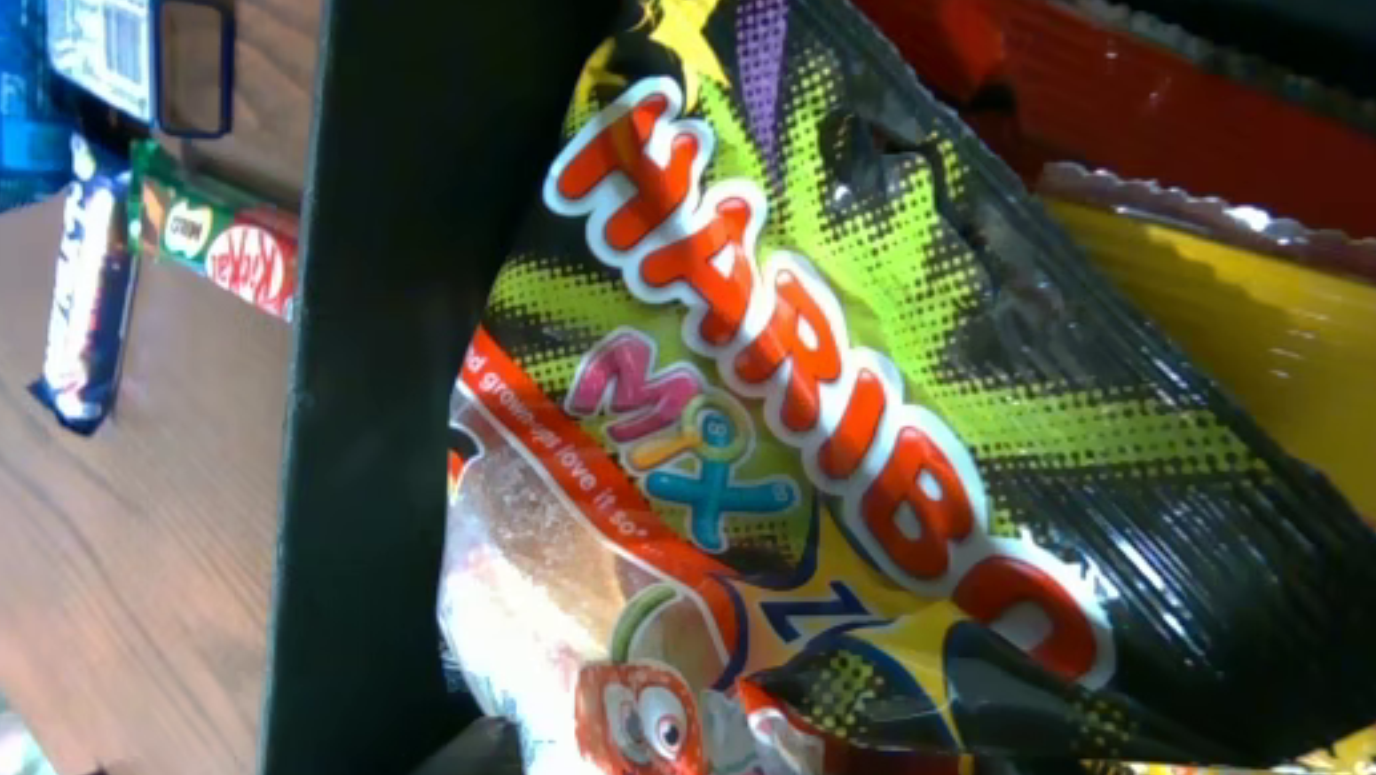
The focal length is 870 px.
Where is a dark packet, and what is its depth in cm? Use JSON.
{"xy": [73, 387], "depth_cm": 35.4}
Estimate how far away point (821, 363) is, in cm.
10.1
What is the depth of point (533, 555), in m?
0.104
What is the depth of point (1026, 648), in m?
0.086
